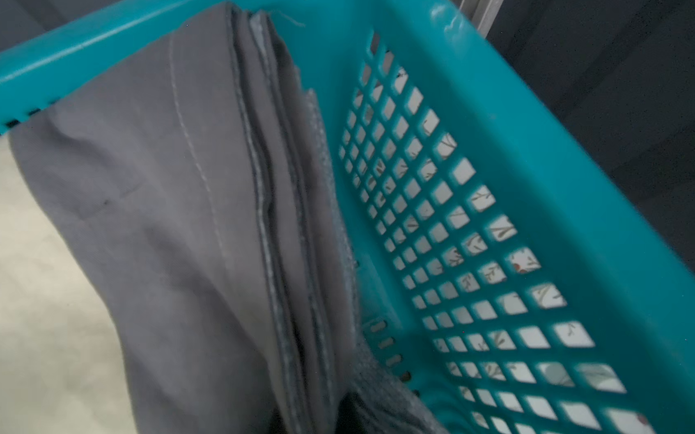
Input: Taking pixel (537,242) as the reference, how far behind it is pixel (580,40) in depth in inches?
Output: approx. 4.1 in
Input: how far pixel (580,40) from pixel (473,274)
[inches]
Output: approx. 6.9 in
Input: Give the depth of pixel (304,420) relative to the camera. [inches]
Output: approx. 2.6 in
